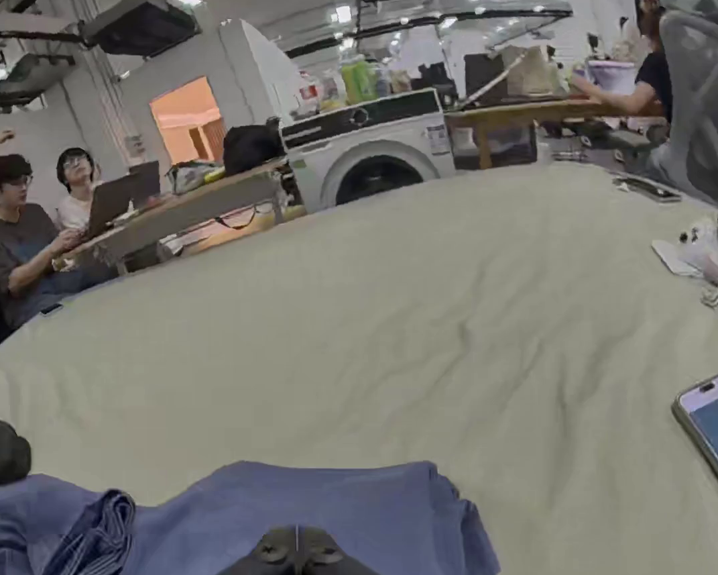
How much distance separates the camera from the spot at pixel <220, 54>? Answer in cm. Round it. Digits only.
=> 522
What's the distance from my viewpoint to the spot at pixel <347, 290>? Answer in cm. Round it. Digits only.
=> 51
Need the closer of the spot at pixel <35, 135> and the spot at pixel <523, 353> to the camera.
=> spot at pixel <523, 353>
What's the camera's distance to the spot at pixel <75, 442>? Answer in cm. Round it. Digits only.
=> 33
